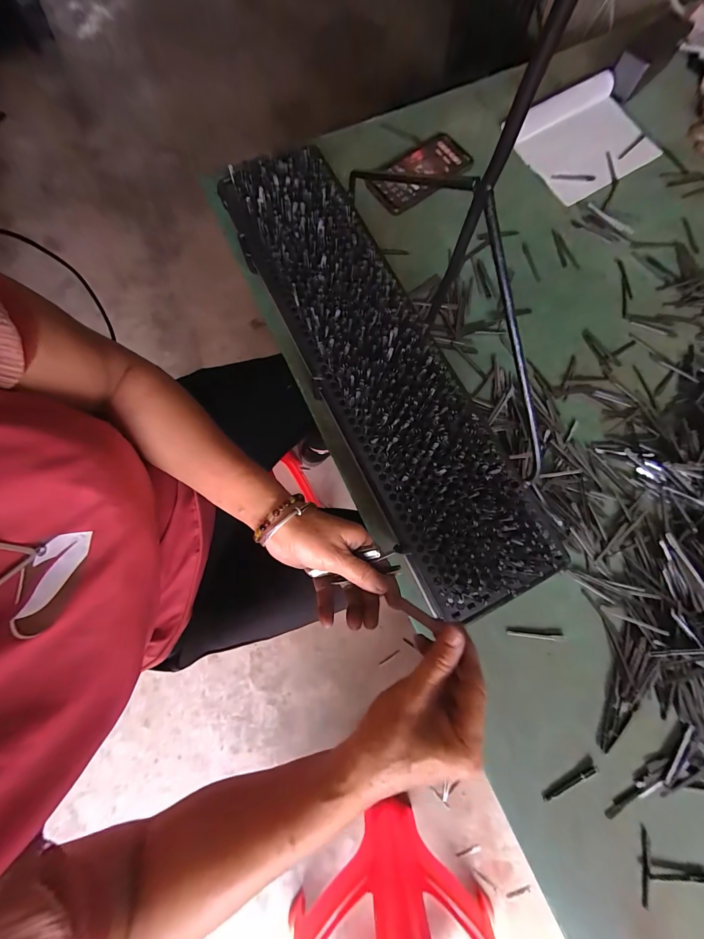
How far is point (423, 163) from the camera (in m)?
0.483
